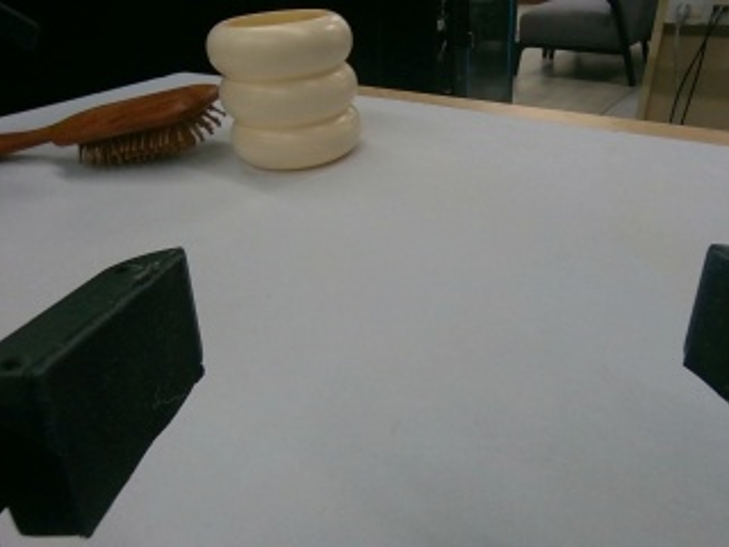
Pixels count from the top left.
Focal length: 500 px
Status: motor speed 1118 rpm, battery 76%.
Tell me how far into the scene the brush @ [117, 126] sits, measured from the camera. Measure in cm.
Approximately 38.5 cm.

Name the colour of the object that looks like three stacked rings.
Cream

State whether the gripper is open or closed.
Open

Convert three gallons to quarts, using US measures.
Three US gallons equal 12 quarts.

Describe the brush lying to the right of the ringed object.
The brush is on its left, not its right.

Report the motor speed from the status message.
The motor speed is 1118 rpm.

